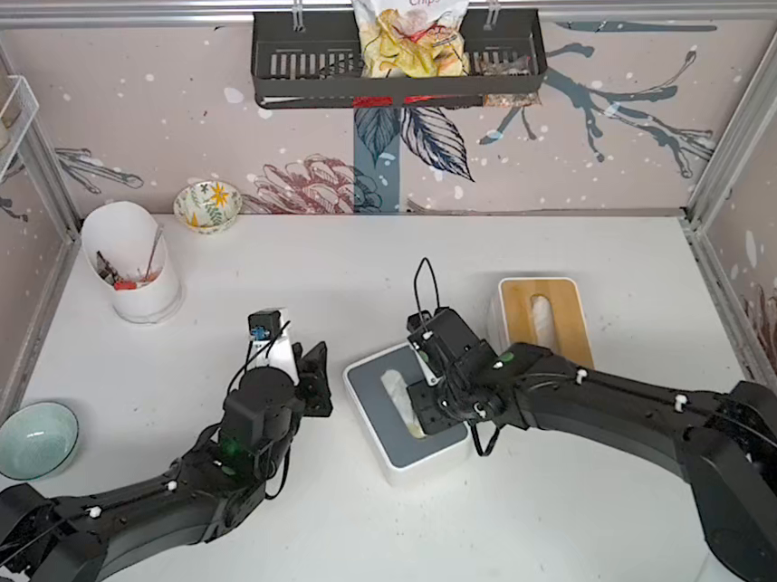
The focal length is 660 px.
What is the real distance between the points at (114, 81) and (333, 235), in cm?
45.0
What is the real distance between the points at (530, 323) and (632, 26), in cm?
48.7
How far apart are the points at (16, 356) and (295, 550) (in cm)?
58.8
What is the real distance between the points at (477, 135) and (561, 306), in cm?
36.0
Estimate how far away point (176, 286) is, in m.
1.088
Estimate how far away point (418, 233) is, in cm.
120.4
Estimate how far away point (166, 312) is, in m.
1.067
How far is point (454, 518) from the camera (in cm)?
87.5
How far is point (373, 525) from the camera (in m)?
0.875
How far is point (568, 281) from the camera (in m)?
0.998
